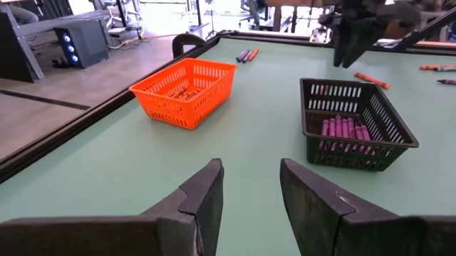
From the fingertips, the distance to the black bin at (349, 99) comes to 0.329 m.
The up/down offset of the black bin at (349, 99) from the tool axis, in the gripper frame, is 0.026 m down.
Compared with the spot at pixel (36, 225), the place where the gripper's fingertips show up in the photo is higher.
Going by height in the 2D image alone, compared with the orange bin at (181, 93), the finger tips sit lower.
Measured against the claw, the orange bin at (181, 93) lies left.
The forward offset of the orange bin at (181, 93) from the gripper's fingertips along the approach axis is 0.354 m.
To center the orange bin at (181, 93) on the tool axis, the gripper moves 0.108 m left and 0.033 m down.
